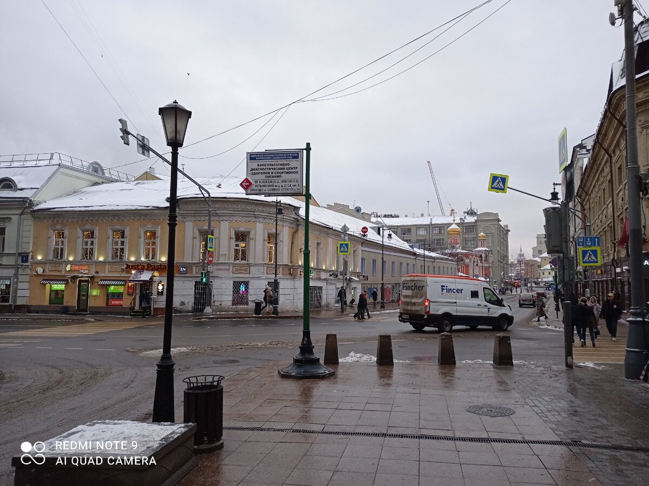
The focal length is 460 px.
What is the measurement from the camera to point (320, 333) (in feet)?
68.4

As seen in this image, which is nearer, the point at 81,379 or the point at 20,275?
the point at 81,379

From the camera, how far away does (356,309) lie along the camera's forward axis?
133 feet

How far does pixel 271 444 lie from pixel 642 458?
4.36 metres

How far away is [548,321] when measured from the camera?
97.7 ft

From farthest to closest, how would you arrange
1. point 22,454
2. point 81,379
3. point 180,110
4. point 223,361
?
point 223,361
point 81,379
point 180,110
point 22,454

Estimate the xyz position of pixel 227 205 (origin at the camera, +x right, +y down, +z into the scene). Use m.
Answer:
(-6.90, -2.69, 33.06)

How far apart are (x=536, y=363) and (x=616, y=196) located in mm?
20237

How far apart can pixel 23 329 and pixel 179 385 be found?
56.1 feet

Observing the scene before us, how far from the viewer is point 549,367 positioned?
1148cm

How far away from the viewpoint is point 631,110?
34.2 feet

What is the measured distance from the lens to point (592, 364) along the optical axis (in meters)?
12.1

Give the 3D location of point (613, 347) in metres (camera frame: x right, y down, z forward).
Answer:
(9.88, 3.58, 15.80)

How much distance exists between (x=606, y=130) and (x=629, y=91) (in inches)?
740

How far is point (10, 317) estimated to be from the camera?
100 ft

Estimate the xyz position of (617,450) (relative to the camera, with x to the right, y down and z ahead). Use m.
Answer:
(3.54, 2.51, 5.59)

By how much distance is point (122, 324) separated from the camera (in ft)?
84.1

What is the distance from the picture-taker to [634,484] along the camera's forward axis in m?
4.64

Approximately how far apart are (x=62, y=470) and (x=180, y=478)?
112cm

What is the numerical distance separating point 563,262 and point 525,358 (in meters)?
3.81

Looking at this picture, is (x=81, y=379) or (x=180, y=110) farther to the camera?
(x=81, y=379)

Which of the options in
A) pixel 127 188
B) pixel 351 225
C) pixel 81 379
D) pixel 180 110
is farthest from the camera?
pixel 351 225

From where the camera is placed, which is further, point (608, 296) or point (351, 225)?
point (351, 225)
